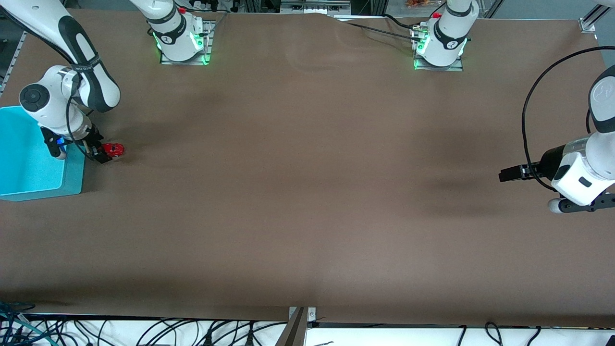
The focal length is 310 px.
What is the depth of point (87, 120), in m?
0.94
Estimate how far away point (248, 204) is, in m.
1.07
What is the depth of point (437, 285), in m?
0.99
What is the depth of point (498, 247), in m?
1.02
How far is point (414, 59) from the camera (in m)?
1.25
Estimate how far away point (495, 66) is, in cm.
124.9
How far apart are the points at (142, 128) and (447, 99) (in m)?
1.15
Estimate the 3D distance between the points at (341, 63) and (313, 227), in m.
0.66
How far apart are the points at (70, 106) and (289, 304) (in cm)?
83.8
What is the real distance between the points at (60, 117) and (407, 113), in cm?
109.1
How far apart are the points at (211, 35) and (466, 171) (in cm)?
113.2
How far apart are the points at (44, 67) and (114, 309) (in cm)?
100.5
